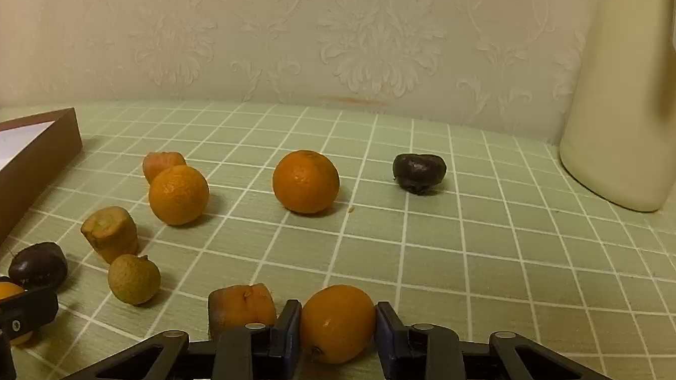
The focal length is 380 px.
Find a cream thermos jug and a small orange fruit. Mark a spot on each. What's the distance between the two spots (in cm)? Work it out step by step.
Cream thermos jug: at (638, 94), depth ≈ 22.2 cm
Small orange fruit: at (303, 178), depth ≈ 22.9 cm
Difference in the image plane ≈ 27.7 cm
Depth difference = 22.9 - 22.2 = 0.7 cm
Distance = √(difference in the image plane² + depth difference²) = √(27.7² + 0.7²) = 27.7 cm
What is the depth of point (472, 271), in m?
0.21
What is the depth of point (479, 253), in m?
0.22
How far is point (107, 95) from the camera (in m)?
0.47
